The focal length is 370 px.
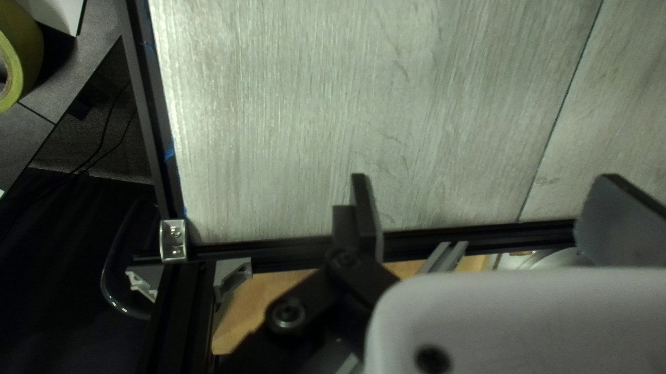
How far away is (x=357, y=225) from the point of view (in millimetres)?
118

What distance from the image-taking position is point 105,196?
106.3 centimetres

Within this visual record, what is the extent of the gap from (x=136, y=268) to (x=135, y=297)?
2.8cm

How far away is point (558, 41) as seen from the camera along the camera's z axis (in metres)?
0.277

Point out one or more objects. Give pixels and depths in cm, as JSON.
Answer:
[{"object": "metal corner bracket", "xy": [173, 240], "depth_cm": 30.4}, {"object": "yellow roll", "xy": [25, 51], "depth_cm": 31.3}]

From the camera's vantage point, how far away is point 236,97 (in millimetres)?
259

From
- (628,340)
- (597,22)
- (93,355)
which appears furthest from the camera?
(93,355)

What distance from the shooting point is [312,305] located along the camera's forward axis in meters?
0.100

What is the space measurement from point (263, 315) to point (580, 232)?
0.303m

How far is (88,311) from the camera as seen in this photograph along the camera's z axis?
2.473 ft

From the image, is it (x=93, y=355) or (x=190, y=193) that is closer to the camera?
(x=190, y=193)

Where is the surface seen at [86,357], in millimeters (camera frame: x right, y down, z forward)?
(-437, 312, 677)

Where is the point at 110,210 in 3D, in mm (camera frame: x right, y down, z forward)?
(-590, 69, 1016)

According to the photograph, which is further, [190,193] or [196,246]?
[196,246]

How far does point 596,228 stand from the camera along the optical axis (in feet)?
0.470

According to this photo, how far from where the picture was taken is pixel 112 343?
0.710m

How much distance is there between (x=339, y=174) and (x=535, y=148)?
0.173 meters

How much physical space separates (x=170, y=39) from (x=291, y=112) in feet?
0.295
